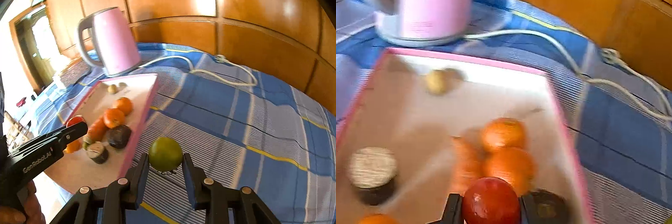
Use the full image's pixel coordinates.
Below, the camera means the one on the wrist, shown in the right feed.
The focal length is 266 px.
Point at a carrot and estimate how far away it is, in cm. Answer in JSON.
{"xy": [465, 164], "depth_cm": 19.2}
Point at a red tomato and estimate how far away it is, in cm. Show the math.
Pixel: (491, 207)
Edges: (462, 207), (519, 207)
Size in pixels = 519 − 462 = 57 px
Actual size ≈ 2.4 cm
Depth = focal length × actual size ÷ size in pixels = 266 × 2.4 ÷ 57 = 11.2 cm
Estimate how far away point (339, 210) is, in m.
0.16
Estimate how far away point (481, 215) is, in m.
0.10
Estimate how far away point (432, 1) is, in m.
0.30
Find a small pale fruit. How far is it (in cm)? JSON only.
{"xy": [435, 82], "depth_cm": 25.8}
